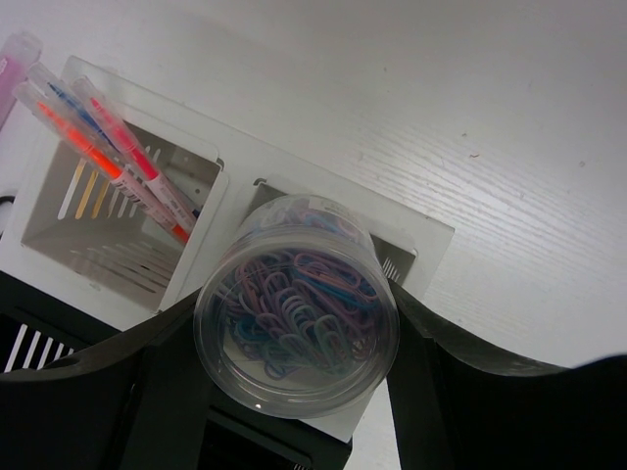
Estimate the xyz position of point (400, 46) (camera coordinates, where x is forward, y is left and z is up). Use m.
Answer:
(0.284, -0.063, 0.141)

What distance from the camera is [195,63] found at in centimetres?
29.7

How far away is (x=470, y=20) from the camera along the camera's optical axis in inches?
10.96

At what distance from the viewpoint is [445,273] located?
29.0 centimetres

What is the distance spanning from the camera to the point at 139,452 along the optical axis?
0.248ft

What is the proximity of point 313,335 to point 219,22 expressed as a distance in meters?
0.27

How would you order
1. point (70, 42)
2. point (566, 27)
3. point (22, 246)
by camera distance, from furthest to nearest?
point (70, 42) → point (566, 27) → point (22, 246)

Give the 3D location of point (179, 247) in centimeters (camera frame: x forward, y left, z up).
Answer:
(27.5, 9.6, -0.7)

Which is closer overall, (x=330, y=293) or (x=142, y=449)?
(x=142, y=449)

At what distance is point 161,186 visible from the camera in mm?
197

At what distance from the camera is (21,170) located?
0.31 meters

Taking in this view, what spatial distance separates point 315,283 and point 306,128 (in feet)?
0.66

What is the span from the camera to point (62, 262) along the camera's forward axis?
0.589 ft

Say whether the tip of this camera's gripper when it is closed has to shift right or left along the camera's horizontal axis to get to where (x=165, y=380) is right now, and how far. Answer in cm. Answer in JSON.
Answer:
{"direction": "left", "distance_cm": 2.9}

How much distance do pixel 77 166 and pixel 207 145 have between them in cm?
7.4

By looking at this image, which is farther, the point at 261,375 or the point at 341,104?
the point at 341,104

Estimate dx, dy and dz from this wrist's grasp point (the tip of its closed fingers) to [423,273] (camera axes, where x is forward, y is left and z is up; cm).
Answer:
(1.4, -5.1, 0.4)

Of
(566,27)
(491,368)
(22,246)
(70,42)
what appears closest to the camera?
(491,368)

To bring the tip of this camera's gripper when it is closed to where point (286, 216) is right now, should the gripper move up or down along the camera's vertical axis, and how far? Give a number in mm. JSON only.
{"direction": "up", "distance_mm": 26}

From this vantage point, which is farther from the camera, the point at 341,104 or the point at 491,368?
the point at 341,104

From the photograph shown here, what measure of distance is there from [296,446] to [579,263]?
0.791 feet

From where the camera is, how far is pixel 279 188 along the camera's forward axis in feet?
0.55

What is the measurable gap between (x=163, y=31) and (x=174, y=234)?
0.17m

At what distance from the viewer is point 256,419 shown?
175mm

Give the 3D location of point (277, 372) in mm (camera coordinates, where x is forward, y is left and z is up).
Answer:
(121, 12, -42)

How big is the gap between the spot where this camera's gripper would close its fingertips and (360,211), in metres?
0.04

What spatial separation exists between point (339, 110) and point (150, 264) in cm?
17.2
